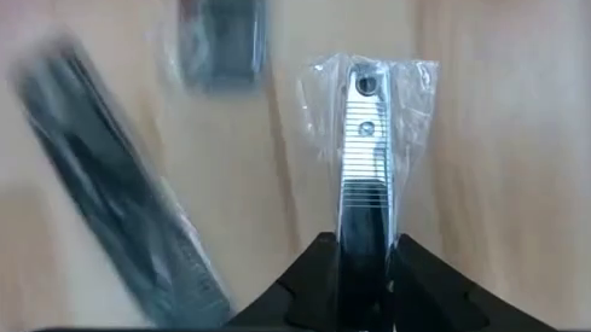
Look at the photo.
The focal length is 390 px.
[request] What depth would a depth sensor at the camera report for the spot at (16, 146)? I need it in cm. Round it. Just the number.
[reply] 16
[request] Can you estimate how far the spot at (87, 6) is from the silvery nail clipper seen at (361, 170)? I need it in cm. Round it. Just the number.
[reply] 11
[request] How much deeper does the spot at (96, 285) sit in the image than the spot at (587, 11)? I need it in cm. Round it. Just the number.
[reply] 5
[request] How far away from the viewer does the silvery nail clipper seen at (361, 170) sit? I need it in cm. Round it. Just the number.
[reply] 10
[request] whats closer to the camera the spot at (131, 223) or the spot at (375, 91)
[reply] spot at (375, 91)
